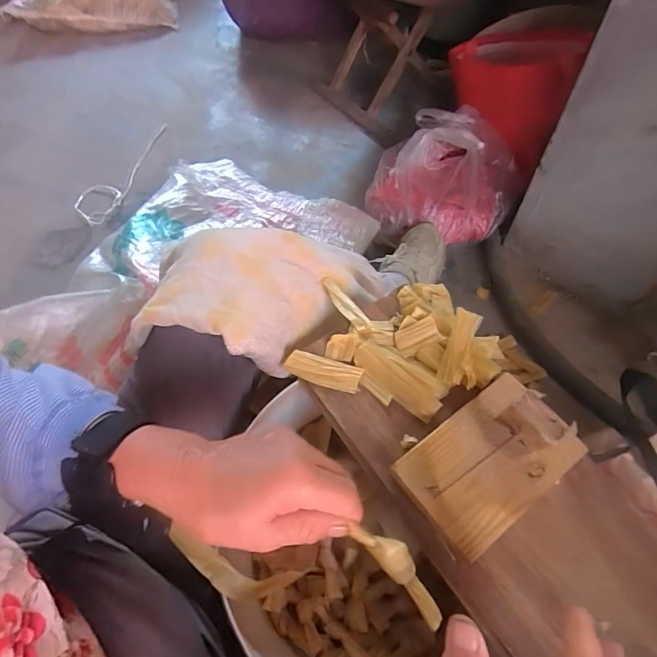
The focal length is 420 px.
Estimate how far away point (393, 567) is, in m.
0.257
